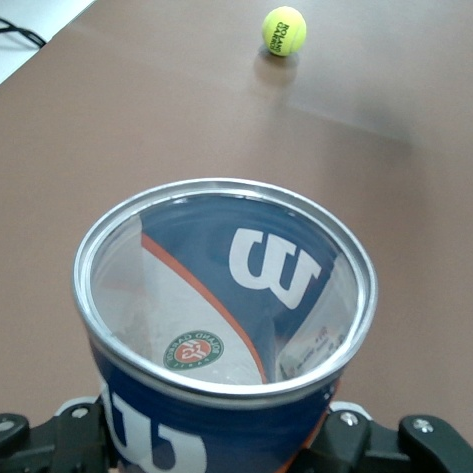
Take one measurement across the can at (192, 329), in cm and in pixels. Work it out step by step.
Physical size ≈ 7.0 cm
Opposite edges: (86, 329), (368, 329)
Size in pixels = 368 - 86 = 282 px
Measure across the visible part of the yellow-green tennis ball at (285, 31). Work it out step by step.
Physical size ≈ 6.6 cm
Opposite edges: (262, 31), (305, 31)
Size in pixels = 305 - 262 = 43 px
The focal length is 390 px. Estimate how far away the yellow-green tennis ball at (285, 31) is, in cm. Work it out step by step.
Distance = focal length × physical size / size in pixels = 390 × 6.6 / 43 = 59.9 cm
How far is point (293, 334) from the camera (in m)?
0.146
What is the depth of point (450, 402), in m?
0.333
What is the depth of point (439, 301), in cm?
39.4
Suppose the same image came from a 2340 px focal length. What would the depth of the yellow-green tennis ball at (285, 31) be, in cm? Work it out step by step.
Distance = focal length × physical size / size in pixels = 2340 × 6.6 / 43 = 359.2 cm
